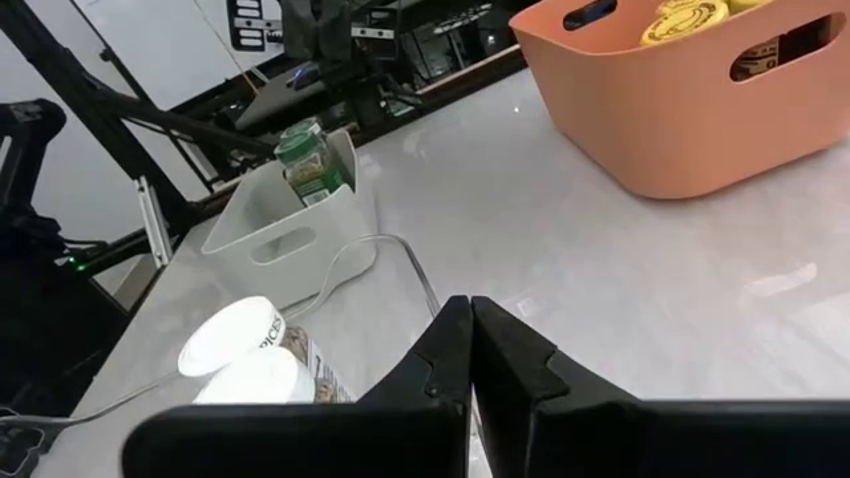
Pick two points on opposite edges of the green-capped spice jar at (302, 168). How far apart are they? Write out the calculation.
Actual size ≈ 5.1 cm
Endpoints: (286, 180), (328, 151)
Size in pixels = √((328 - 286)² + (180 - 151)²) = 51 px
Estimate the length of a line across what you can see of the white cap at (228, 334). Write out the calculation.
Actual size ≈ 4.5 cm
Endpoints: (180, 356), (278, 313)
Size in pixels = √((278 - 180)² + (356 - 313)²) = 107 px
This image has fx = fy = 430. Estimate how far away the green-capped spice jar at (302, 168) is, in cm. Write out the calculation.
Distance from the camera = focal length · actual size / size in pixels = 430 · 5.1 / 51 = 43.0 cm
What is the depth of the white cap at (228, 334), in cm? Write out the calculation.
Distance from the camera = focal length · actual size / size in pixels = 430 · 4.5 / 107 = 18.1 cm
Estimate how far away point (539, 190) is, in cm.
39.6
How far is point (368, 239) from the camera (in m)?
0.390
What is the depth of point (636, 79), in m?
0.251
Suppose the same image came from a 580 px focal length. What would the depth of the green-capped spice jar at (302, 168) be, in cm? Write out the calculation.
Distance from the camera = focal length · actual size / size in pixels = 580 · 5.1 / 51 = 58.0 cm
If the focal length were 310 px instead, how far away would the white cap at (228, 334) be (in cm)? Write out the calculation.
Distance from the camera = focal length · actual size / size in pixels = 310 · 4.5 / 107 = 13.0 cm
